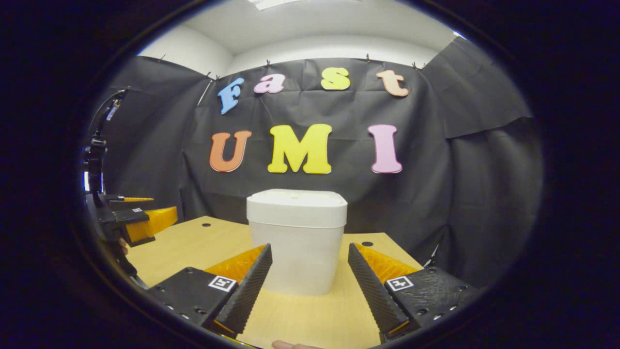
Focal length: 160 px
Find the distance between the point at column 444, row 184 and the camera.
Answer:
25.5 inches.
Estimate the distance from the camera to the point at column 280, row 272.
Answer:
11.2 inches.
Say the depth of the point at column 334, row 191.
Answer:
30.8 inches.
